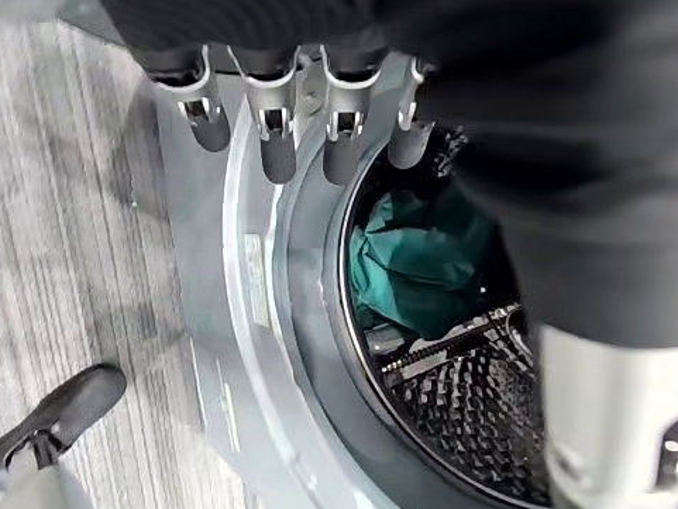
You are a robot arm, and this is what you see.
the surface at x=10, y=26 to the surface at x=126, y=41 straight line = 0.55 meters
measured depth of the surface at x=236, y=219 = 0.38 meters
the surface at x=10, y=26 camera depth = 0.48 meters
the surface at x=591, y=257 depth estimate = 0.06 meters
the surface at x=164, y=144 depth estimate = 0.56 meters
depth of the surface at x=205, y=402 = 0.64 meters
